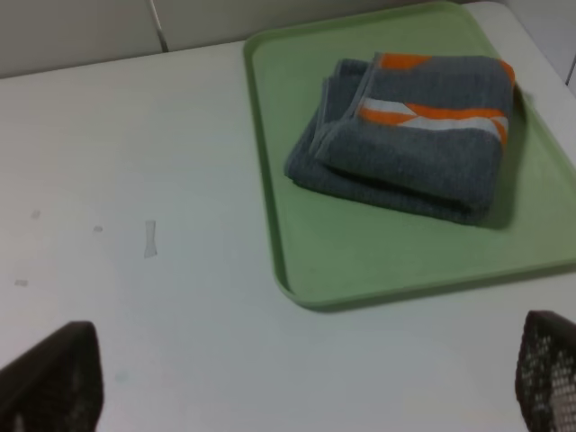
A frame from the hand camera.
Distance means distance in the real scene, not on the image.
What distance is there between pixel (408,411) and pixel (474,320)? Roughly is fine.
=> 9 cm
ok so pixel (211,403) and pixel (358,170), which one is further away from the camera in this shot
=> pixel (358,170)
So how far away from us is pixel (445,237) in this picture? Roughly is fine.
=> 45 cm
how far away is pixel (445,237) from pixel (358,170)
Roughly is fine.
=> 9 cm
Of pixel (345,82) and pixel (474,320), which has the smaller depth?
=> pixel (474,320)
